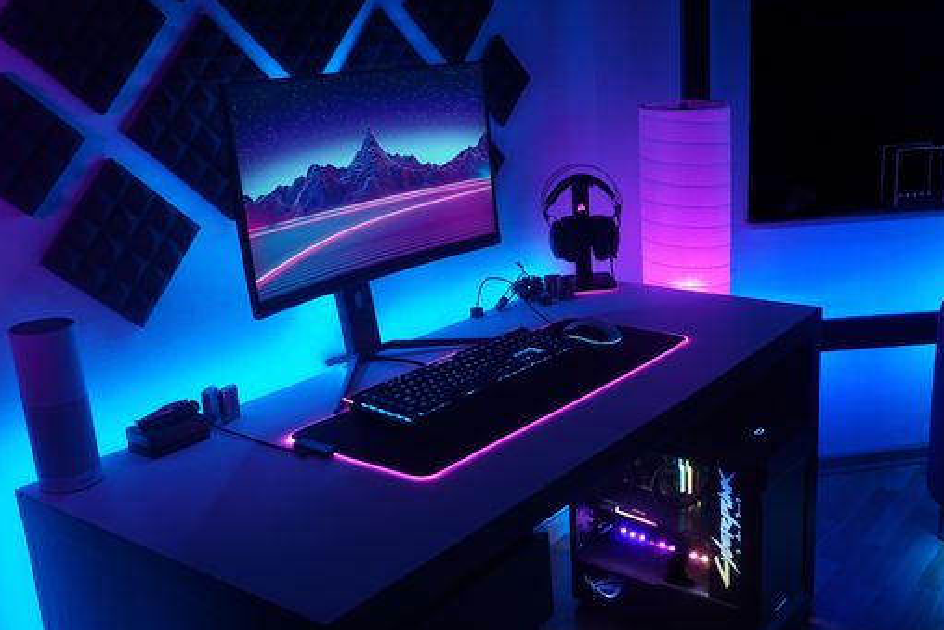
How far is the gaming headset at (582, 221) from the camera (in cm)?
232.0
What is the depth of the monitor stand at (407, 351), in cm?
188.8
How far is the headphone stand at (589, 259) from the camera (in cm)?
237.1
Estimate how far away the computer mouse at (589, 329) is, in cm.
193.6
